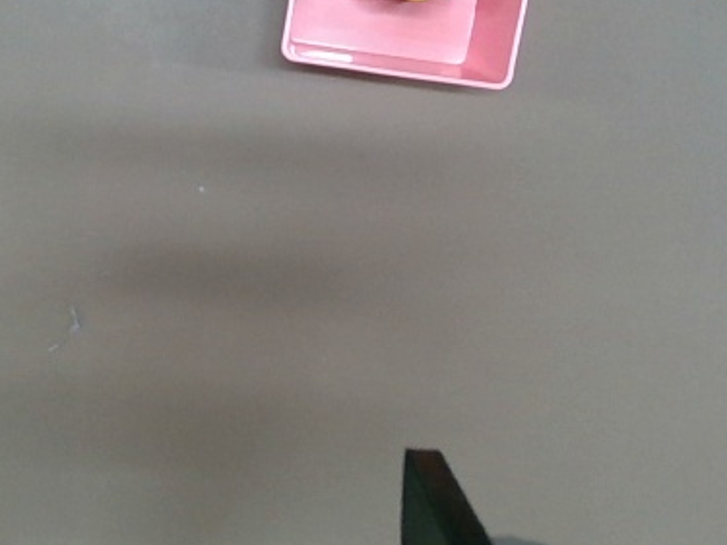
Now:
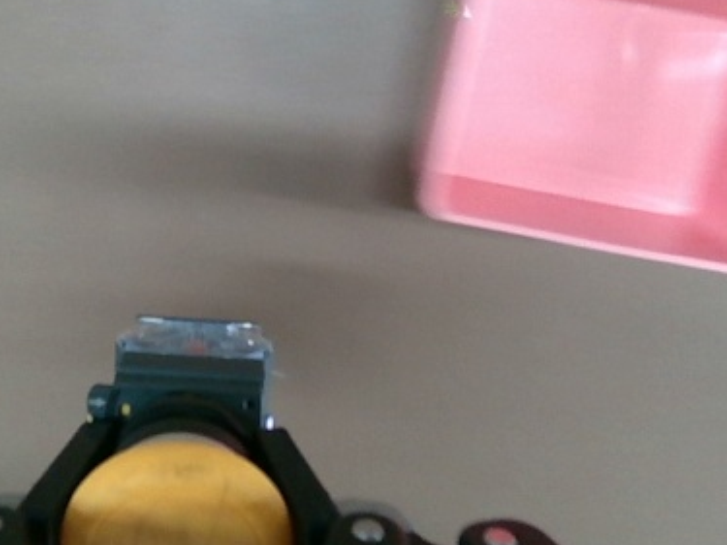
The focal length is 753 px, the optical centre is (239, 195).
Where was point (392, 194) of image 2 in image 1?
[274, 60]
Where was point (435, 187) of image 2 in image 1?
[288, 43]
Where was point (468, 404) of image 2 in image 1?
[332, 202]
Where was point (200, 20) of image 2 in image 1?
out of view
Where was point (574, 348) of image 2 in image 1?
[399, 158]
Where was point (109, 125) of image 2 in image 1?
[78, 23]
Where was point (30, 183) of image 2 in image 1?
[25, 66]
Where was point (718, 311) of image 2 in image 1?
[490, 128]
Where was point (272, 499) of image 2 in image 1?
moved
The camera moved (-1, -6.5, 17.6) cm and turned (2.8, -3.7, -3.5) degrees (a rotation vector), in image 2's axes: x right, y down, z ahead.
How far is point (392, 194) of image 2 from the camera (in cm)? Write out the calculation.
Same point in image 1: (274, 60)
Lens distortion: small
Corrected for the turn = (274, 60) rotated by (-2.8, 3.7, 3.5) degrees = (330, 101)
Shift in y = 101 - 194 = -93 px
Pixels from centre = 101 - 195 = -94 px
Depth = (focal length × move down - pixels from centre × move ahead) / shift = (753 × (-6.5) - (-94) × 17.6) / (-93) = (-4894.5 - (-1654.4)) / (-93) = -3240.1 / (-93) = 34.8 cm
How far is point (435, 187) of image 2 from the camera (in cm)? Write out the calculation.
Same point in image 1: (288, 43)
Lens distortion: small
Corrected for the turn = (288, 43) rotated by (-2.8, 3.7, 3.5) degrees = (345, 85)
Shift in y = 85 - 187 = -102 px
Pixels from centre = 85 - 195 = -110 px
Depth = (focal length × move down - pixels from centre × move ahead) / shift = (753 × (-6.5) - (-110) × 17.6) / (-102) = (-4894.5 - (-1936)) / (-102) = -2958.5 / (-102) = 29.0 cm
